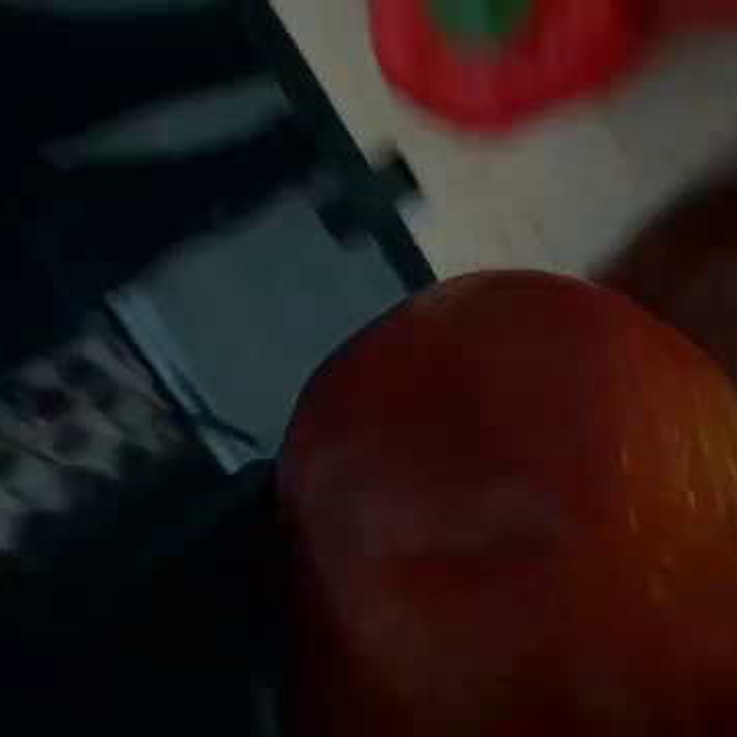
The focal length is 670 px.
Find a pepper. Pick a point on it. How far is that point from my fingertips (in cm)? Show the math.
Where the fingertips would meet: at (516, 486), depth ≈ 10.9 cm
Pepper: at (490, 60), depth ≈ 16.7 cm
Forward = object depth - fingertip depth = 16.7 - 10.9 = 5.8 cm
Right of the fingertips ≈ -0.1 cm
Down from the fingertips ≈ -9.7 cm
Distance = √(forward² + right² + down²) = √(5.8² + (-0.1)² + (-9.7)²) = 11.3 cm
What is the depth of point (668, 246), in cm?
18.3
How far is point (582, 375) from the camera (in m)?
0.081
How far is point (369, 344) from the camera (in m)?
0.091
